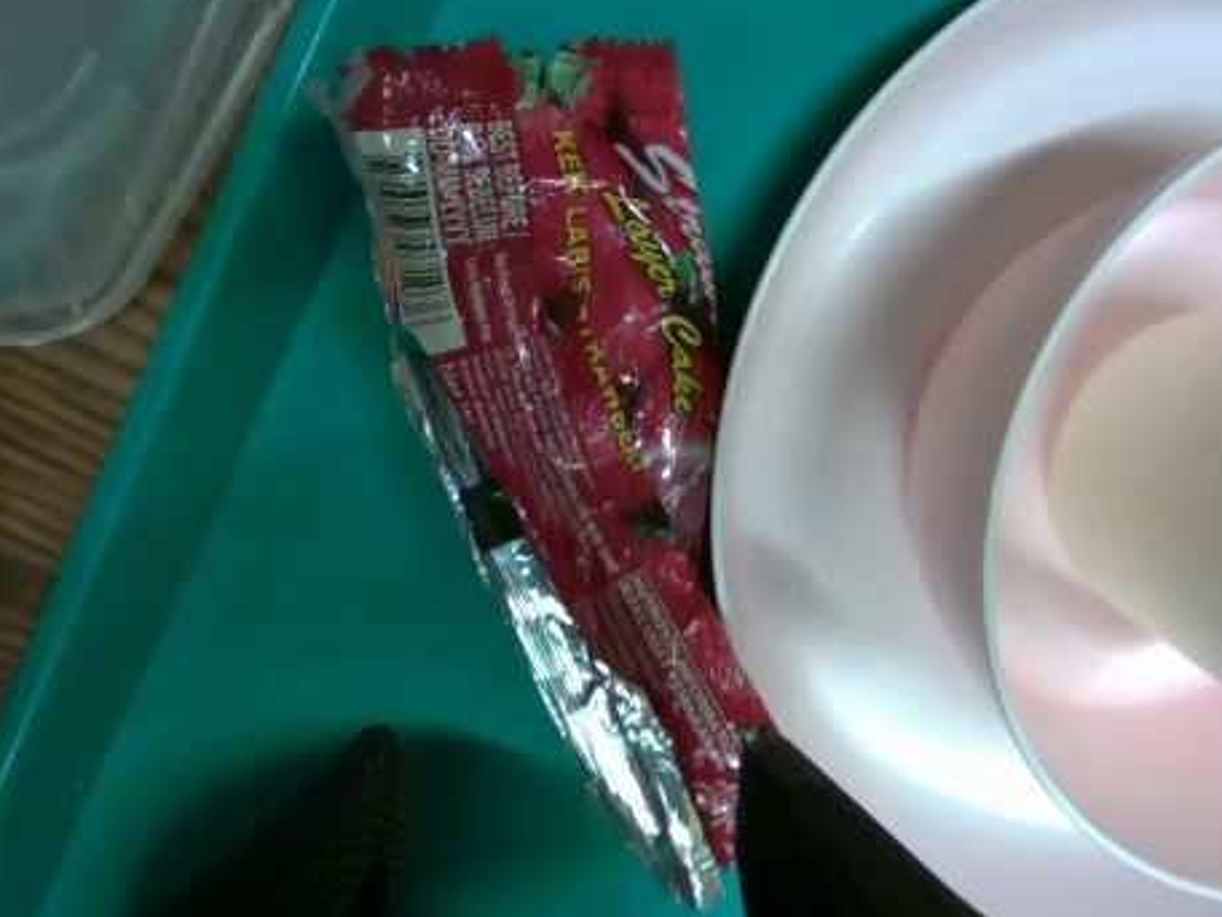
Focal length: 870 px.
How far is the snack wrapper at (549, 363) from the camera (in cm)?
13.4
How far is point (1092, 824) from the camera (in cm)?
12.7
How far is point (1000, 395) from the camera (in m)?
0.123
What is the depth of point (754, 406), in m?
0.140
